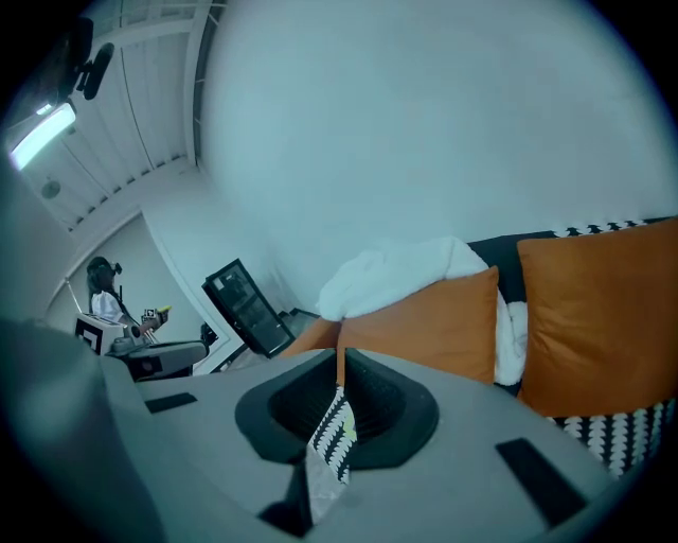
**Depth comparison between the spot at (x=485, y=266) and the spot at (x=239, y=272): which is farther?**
spot at (x=239, y=272)

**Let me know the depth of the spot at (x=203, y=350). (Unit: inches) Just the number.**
6.2

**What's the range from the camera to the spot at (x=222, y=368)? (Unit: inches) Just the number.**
66.1

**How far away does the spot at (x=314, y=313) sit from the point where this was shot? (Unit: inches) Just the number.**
69.4

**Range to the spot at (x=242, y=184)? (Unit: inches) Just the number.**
43.9

